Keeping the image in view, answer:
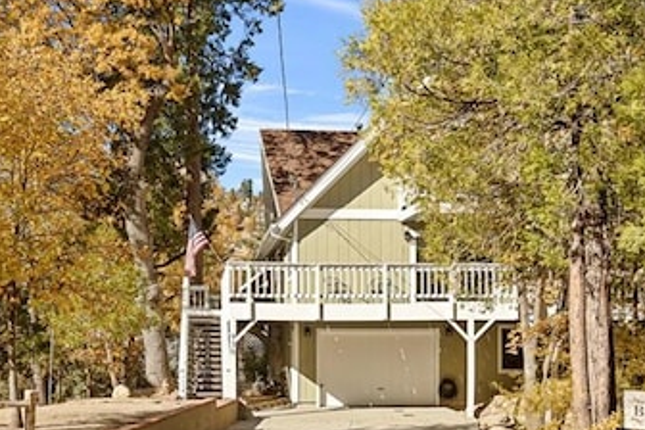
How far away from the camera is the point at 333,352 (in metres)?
28.3

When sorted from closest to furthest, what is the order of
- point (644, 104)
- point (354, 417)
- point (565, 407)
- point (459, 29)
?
point (644, 104)
point (459, 29)
point (565, 407)
point (354, 417)

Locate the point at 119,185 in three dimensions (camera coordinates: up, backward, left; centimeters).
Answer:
(79, -2832, 539)

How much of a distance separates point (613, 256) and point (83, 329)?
17.9m

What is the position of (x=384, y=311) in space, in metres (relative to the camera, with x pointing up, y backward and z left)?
(-2.35, -25.75, -1.51)

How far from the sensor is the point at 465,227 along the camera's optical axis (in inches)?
601

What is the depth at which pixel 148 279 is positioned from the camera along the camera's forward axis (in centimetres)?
2836

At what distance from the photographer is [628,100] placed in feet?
35.2

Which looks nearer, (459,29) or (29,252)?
(459,29)

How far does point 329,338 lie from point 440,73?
53.3ft

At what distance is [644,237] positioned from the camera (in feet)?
32.6

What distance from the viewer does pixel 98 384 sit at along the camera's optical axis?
4072 centimetres

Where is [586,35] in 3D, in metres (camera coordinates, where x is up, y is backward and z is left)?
(1.88, -11.29, -2.76)

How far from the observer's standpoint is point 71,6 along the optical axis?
27.3m

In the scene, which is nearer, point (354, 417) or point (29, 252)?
point (29, 252)

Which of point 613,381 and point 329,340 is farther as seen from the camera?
point 329,340

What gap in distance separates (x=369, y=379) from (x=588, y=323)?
15859mm

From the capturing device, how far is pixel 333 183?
1096 inches

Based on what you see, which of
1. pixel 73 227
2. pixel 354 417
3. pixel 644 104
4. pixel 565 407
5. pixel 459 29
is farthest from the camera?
pixel 354 417

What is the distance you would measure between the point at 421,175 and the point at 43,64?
7170 mm

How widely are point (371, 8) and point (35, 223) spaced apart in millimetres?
5845

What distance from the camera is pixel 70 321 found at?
2649cm

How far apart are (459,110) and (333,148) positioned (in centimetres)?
1992
